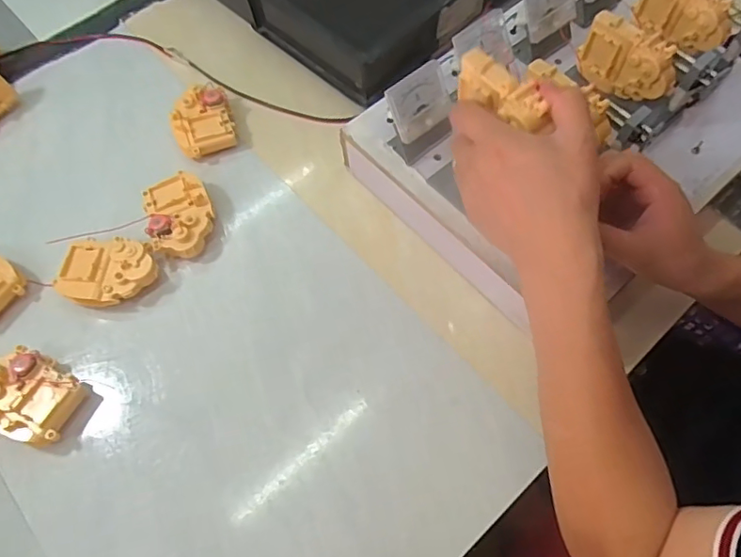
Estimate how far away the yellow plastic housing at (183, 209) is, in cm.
59.7
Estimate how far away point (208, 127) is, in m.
0.64
